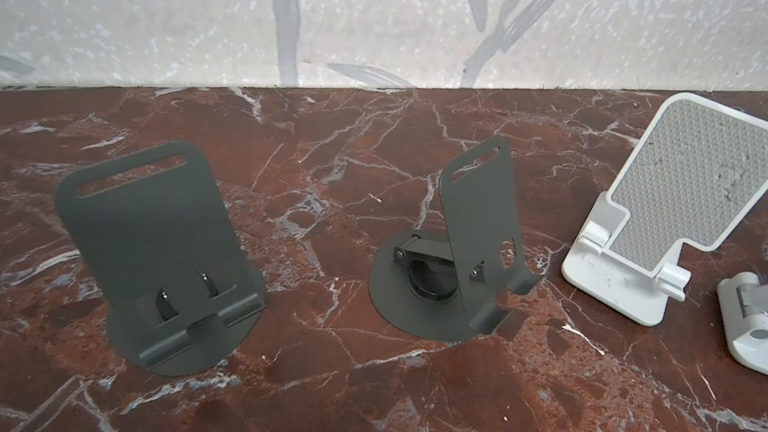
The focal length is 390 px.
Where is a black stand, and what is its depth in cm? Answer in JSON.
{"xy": [154, 235], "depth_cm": 17.1}
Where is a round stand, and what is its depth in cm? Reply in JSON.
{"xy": [430, 320], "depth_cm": 23.9}
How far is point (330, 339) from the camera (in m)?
0.227
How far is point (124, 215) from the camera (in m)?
0.162
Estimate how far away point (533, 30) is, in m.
0.434
